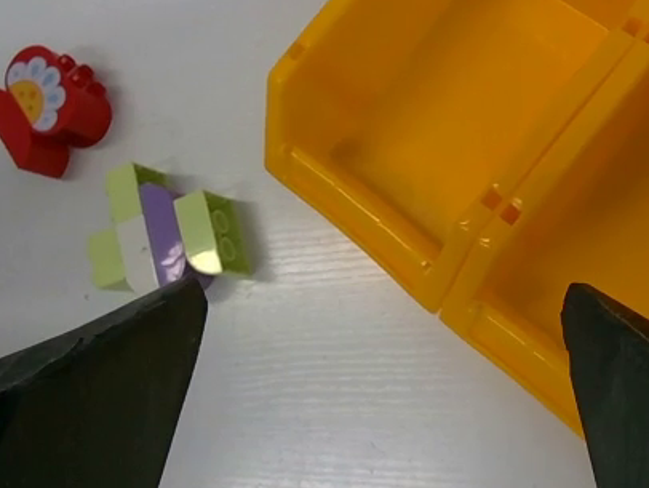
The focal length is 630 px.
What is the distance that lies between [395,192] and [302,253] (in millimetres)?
62

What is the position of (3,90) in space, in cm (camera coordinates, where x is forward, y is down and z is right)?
(40.1, -9.3, -19.3)

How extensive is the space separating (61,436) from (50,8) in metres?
0.417

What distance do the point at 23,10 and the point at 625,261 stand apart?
42.0cm

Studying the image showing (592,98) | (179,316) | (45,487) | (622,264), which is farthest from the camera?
(622,264)

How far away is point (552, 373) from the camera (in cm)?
25.6

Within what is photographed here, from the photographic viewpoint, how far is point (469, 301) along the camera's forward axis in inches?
10.33

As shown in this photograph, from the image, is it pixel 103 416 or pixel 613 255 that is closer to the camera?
pixel 103 416

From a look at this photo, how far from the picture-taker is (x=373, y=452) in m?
0.324

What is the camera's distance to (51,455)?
94 millimetres

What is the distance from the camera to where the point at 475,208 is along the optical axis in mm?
242

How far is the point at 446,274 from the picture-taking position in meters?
0.264

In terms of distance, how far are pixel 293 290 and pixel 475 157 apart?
0.122m

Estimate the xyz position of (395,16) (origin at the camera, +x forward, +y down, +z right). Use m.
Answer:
(0.302, -0.111, 0.035)

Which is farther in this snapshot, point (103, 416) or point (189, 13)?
point (189, 13)

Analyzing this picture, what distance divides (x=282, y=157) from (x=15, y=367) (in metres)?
0.224

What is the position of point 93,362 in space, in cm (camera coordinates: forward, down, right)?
(10.5, 1.9, -3.6)

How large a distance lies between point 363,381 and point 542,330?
3.78 inches

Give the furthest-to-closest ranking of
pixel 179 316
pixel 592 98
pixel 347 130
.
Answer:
pixel 347 130
pixel 592 98
pixel 179 316

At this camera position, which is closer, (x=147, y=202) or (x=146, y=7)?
(x=147, y=202)

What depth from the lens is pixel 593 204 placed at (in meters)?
0.292

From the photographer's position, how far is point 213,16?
0.391 meters

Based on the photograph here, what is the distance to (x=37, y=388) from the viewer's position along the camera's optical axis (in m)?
0.091
